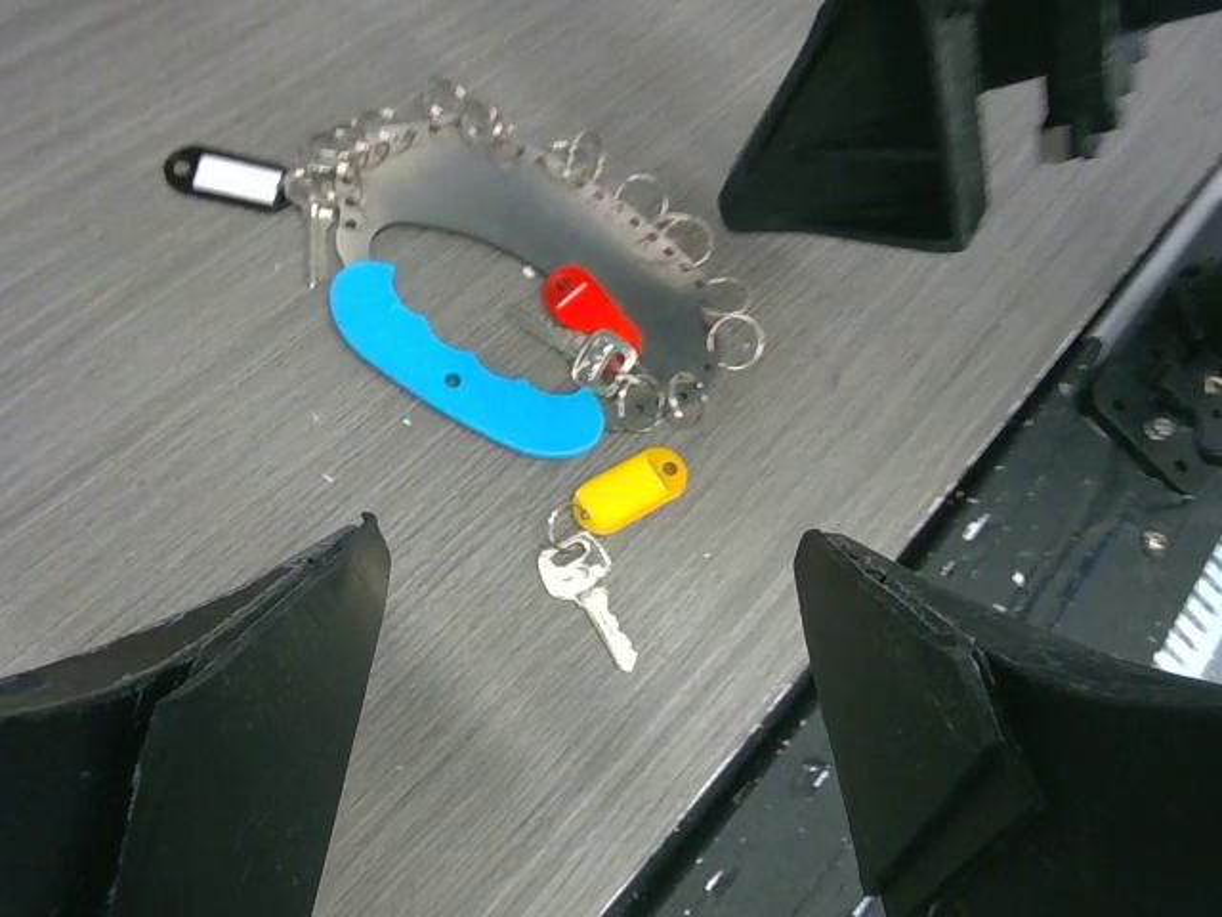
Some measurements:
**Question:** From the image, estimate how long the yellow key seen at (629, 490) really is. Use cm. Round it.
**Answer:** 5

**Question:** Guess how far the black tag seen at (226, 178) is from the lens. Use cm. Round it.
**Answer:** 28

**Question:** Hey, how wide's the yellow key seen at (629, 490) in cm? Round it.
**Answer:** 2

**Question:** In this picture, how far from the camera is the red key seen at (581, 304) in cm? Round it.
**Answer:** 30

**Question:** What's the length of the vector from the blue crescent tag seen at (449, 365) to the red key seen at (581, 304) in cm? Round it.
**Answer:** 6

